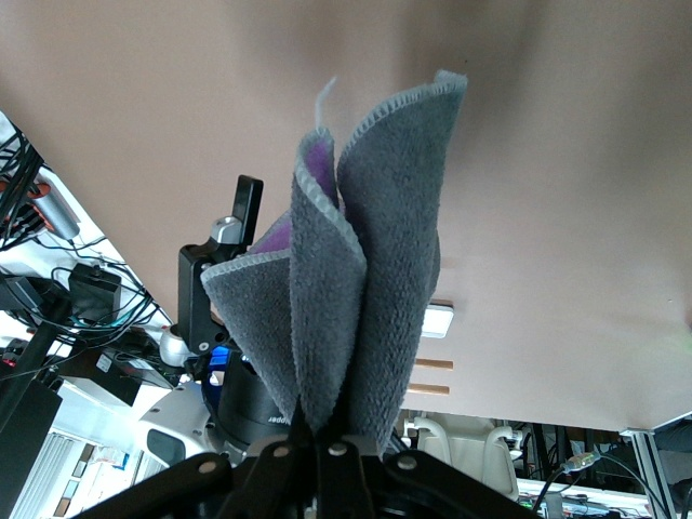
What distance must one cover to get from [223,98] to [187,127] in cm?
6.3

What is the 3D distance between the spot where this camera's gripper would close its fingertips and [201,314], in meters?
0.18

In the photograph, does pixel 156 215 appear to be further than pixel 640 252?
Yes

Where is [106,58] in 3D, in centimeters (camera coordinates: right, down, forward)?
(-23.8, -19.9, 40.7)

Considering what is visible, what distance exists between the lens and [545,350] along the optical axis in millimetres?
730

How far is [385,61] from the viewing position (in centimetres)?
36.7

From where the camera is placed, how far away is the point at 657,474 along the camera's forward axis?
1073 millimetres

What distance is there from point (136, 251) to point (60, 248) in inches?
7.47

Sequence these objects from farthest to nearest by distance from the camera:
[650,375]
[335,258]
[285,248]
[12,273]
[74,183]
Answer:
[12,273], [650,375], [74,183], [285,248], [335,258]

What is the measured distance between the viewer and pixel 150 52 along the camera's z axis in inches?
15.55

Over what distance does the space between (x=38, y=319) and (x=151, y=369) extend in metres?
0.29

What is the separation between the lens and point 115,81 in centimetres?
42.6

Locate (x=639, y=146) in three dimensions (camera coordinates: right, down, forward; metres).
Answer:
(0.276, -0.109, 0.393)

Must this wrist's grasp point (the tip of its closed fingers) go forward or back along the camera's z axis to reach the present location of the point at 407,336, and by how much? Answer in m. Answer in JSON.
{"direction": "back", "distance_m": 0.020}

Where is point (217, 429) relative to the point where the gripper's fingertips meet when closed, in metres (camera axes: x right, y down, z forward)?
(-0.091, 0.071, 0.159)

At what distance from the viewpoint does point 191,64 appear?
397 mm

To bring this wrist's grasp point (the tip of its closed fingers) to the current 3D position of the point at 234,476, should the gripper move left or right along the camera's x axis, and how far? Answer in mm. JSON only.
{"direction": "left", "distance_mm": 20}

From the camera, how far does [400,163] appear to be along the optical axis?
0.14m

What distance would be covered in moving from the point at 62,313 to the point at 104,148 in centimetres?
55.5

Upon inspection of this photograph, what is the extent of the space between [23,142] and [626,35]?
66.7cm

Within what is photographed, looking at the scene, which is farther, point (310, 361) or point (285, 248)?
point (285, 248)

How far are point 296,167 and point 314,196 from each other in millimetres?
15

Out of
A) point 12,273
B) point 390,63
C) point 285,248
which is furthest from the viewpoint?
point 12,273

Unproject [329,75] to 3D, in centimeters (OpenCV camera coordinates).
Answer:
(-1.8, -17.2, 38.6)

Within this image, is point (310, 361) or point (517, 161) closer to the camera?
point (310, 361)

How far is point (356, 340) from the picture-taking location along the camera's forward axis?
0.15 m

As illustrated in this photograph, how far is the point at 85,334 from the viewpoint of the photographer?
0.92 metres
